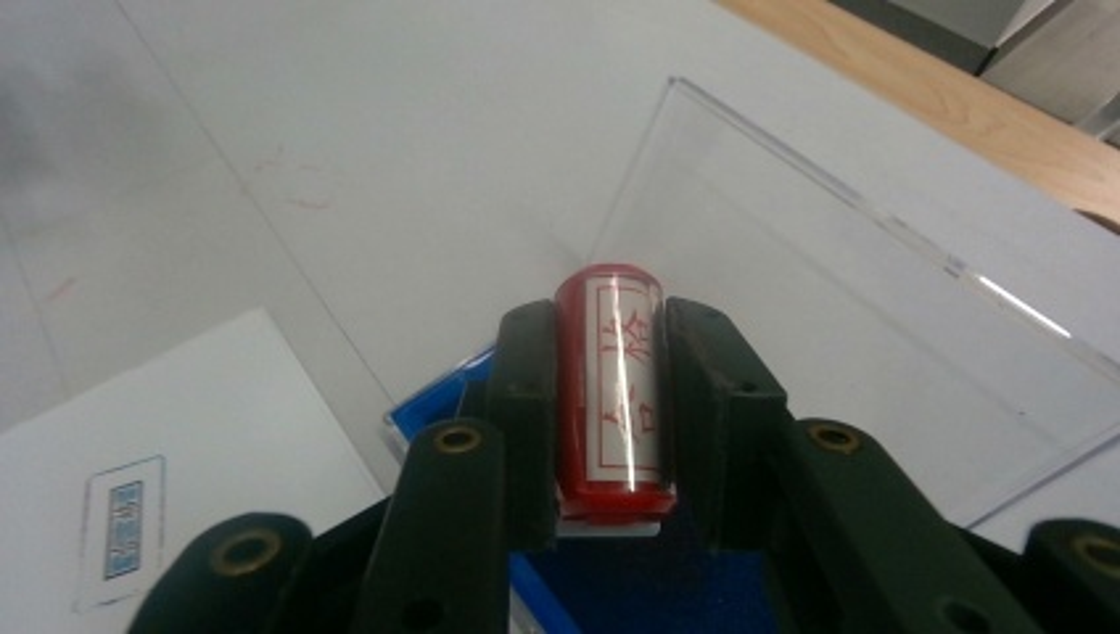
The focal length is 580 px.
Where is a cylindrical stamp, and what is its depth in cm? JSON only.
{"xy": [611, 474], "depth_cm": 8.5}
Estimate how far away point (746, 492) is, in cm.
7.5
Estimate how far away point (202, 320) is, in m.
0.226
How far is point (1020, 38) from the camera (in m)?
1.485
